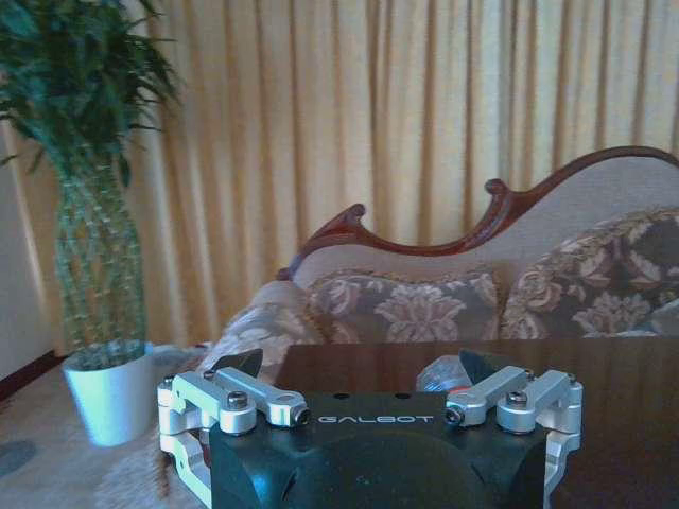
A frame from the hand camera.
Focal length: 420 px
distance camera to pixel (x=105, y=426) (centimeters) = 167
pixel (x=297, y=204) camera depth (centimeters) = 224
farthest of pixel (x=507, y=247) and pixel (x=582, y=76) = pixel (x=582, y=76)
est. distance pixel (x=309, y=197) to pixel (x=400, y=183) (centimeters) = 49
